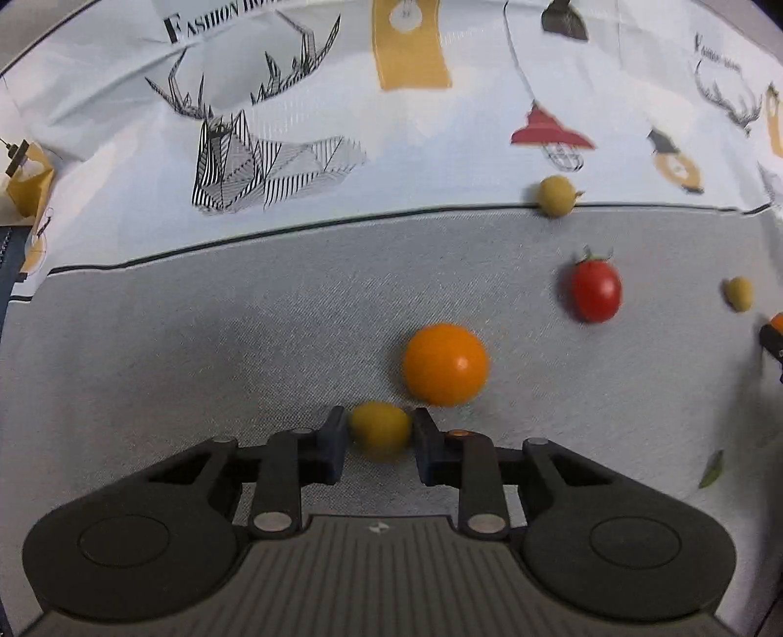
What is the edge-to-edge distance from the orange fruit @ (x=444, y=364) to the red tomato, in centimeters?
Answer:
6.4 cm
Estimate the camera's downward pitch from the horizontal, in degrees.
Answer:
68 deg
